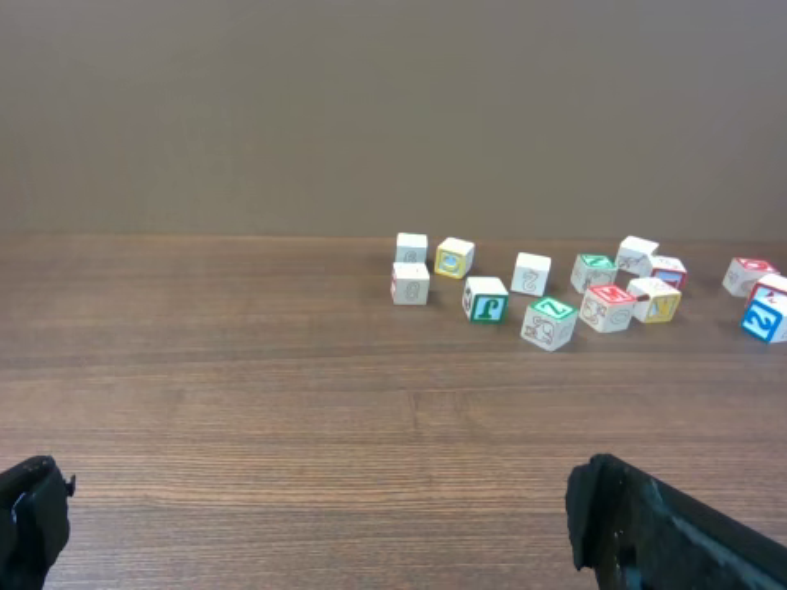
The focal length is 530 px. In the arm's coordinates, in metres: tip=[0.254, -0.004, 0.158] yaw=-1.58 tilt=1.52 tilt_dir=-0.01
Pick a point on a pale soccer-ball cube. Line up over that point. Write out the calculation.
Pale soccer-ball cube: pixel (410, 277)
Going straight down, the gripper lands: below the picture
Offset right in the picture ≈ 0.078 m
Offset up in the picture ≈ 0.358 m
Picture right, in the arm's axes = (cos(yaw), sin(yaw)) = (cos(-1.58), sin(-1.58)) = (-0.009, -1.000)
Picture up, in the arm's axes = (-sin(yaw), cos(yaw)) = (1.000, -0.009)
Move = offset right × picture right + offset up × picture up = 0.078 × (-0.009, -1.000) + 0.358 × (1.000, -0.009) = (0.357, -0.081) m
Goal = tip + move = (0.254, -0.004) + (0.357, -0.081) = (0.611, -0.085) m
Length of the move = √(0.357² + (-0.081)²) = 0.366 m
Lined up before the move (within 0.02 m)? 0.366 ≥ 0.02, so no
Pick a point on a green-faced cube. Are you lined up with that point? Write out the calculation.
Green-faced cube: pixel (482, 287)
Going straight down, the gripper lands: below the picture
Offset right in the picture ≈ 0.138 m
Offset up in the picture ≈ 0.340 m
Picture right, in the arm's axes = (cos(yaw), sin(yaw)) = (cos(-1.58), sin(-1.58)) = (-0.009, -1.000)
Picture up, in the arm's axes = (-sin(yaw), cos(yaw)) = (1.000, -0.009)
Move = offset right × picture right + offset up × picture up = 0.138 × (-0.009, -1.000) + 0.340 × (1.000, -0.009) = (0.339, -0.141) m
Goal = tip + move = (0.254, -0.004) + (0.339, -0.141) = (0.593, -0.145) m
Length of the move = √(0.339² + (-0.141)²) = 0.367 m
Lined up (within 0.02 m)? 0.367 ≥ 0.02, so no
